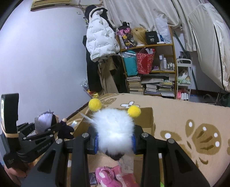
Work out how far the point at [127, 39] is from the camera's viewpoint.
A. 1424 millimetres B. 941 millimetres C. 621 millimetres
B. 941 millimetres
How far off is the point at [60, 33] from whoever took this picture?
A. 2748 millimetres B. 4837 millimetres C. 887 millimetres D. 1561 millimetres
C. 887 millimetres
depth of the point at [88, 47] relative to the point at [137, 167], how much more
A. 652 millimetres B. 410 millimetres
A. 652 millimetres
